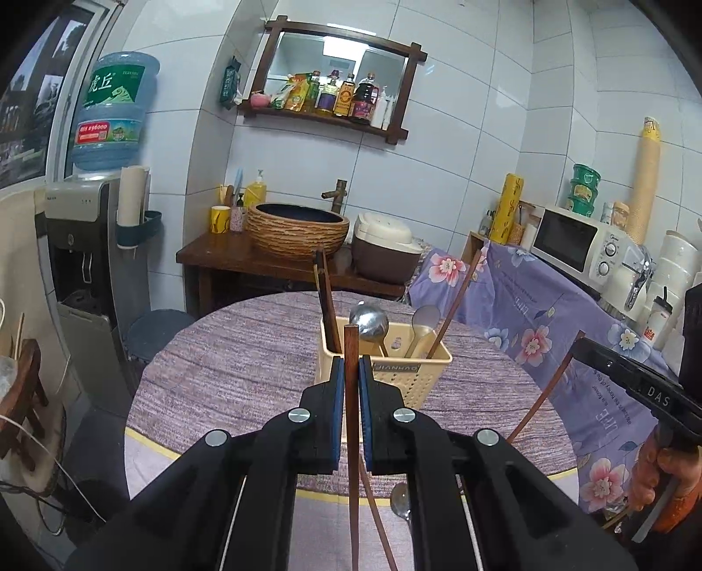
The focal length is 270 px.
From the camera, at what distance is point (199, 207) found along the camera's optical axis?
0.866 metres

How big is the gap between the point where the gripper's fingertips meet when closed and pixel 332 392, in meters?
0.038

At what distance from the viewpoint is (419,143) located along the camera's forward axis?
111.5 cm

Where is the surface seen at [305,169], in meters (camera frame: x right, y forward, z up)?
(-0.211, 1.113, 0.564)

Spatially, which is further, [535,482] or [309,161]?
[309,161]

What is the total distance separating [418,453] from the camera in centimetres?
6.3

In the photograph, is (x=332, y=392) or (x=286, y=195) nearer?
(x=332, y=392)

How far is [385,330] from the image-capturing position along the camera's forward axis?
0.312 metres

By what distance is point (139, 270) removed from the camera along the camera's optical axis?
2.431 feet

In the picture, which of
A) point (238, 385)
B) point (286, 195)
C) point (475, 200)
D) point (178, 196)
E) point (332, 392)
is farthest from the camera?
point (475, 200)

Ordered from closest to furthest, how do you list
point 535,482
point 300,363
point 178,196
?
point 535,482, point 300,363, point 178,196

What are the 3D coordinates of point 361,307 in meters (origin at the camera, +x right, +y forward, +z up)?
(0.012, 0.315, -0.015)

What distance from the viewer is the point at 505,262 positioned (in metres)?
1.046

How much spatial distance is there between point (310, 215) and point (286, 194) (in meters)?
0.174

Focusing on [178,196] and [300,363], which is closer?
[300,363]

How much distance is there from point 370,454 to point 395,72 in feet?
4.666

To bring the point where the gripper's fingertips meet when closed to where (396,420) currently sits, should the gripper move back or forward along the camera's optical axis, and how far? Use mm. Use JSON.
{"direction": "back", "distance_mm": 53}

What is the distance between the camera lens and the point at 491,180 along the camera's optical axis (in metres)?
1.229

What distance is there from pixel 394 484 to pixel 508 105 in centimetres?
170.7

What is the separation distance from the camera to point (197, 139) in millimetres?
680

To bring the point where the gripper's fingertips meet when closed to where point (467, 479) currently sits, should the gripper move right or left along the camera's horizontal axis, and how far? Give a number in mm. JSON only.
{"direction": "right", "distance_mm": 36}

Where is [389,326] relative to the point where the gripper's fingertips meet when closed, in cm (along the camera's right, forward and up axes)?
(4.6, 19.1, -0.3)

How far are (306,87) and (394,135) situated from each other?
0.440 meters

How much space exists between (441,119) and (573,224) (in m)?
0.784

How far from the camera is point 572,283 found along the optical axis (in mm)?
710

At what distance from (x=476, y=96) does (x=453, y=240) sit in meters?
0.825

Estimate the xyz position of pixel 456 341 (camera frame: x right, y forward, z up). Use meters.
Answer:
(0.253, 0.612, -0.113)
